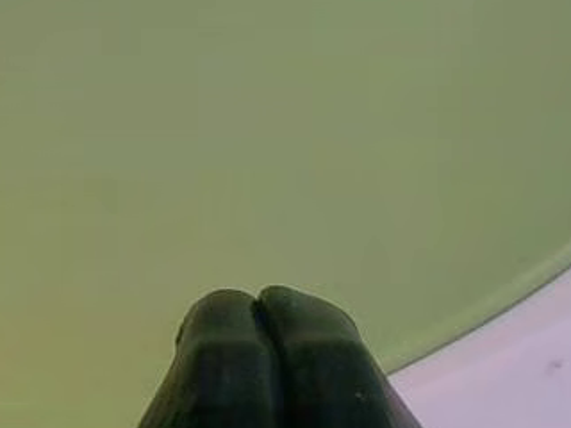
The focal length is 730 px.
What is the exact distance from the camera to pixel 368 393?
68 mm

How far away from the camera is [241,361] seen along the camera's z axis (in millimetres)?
71

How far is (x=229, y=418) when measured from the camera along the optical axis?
0.063m

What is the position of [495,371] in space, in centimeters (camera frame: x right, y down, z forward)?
(2.8, 2.1, 9.8)

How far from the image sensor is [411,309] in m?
0.101

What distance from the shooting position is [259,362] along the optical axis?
7.2cm

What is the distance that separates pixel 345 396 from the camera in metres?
0.066

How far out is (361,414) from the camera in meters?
0.064

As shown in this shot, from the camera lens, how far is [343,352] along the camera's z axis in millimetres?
74

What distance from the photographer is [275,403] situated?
0.220 feet
